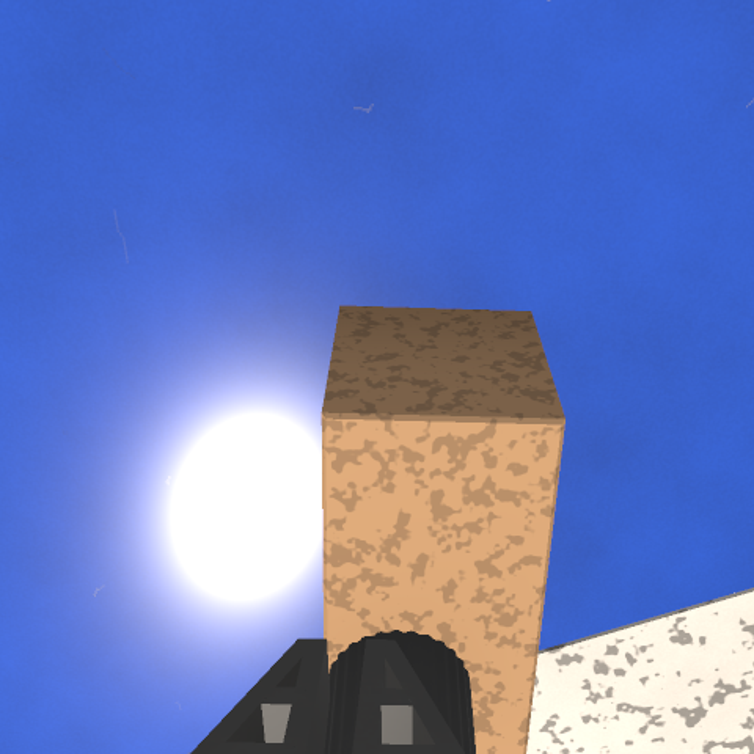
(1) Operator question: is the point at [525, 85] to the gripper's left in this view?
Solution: no
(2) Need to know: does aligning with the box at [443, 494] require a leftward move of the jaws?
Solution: no
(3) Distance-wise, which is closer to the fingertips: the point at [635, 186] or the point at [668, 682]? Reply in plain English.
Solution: Given the point at [635, 186] and the point at [668, 682], the closer one to the gripper is the point at [635, 186].
